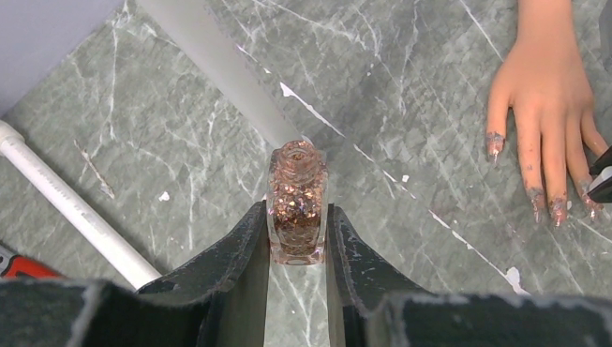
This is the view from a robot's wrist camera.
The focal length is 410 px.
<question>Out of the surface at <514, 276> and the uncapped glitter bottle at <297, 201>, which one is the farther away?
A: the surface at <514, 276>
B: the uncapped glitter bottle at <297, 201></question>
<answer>A</answer>
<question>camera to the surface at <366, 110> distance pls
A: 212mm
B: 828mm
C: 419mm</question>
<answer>C</answer>
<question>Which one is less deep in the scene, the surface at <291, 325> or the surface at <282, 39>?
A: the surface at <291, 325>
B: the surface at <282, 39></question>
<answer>A</answer>
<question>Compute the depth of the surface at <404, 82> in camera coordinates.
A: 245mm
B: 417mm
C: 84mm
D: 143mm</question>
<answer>B</answer>
